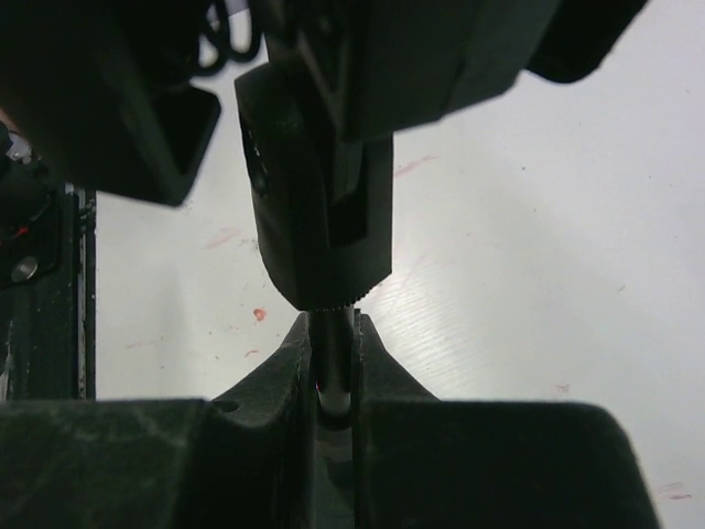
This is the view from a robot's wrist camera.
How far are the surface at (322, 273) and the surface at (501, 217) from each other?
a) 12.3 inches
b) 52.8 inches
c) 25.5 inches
a) 12.3 inches
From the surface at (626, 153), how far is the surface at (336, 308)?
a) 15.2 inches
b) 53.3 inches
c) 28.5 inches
a) 15.2 inches
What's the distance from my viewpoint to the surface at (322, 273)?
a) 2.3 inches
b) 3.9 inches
b) 3.9 inches
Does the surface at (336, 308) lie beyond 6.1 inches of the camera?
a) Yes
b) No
b) No
